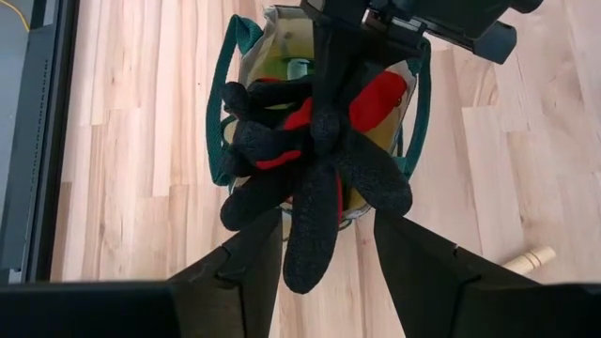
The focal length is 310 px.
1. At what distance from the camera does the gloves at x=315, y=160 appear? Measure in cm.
18.7 cm
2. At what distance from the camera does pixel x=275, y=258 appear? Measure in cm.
9.2 cm
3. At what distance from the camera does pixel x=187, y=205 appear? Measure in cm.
38.2 cm
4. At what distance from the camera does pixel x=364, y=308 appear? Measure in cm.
34.0 cm
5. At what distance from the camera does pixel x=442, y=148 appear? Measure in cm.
36.2 cm
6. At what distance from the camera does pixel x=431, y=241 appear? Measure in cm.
7.7 cm
